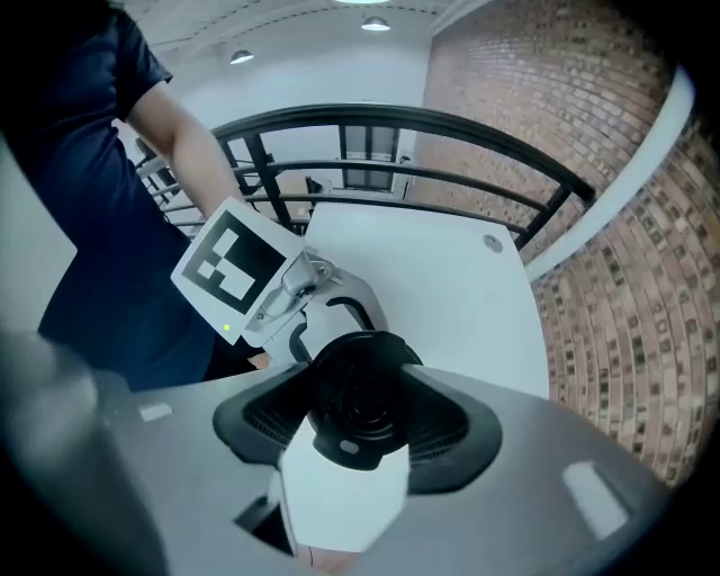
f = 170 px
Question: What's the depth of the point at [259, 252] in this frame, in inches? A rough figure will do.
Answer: 4 in

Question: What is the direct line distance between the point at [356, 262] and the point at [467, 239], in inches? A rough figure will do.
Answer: 12 in

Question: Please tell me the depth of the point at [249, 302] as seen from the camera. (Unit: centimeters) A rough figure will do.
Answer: 10 cm

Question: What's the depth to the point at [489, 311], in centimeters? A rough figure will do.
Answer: 31 cm

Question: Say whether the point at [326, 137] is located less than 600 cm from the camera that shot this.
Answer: Yes

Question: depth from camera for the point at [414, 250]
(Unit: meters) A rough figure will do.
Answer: 0.38 m

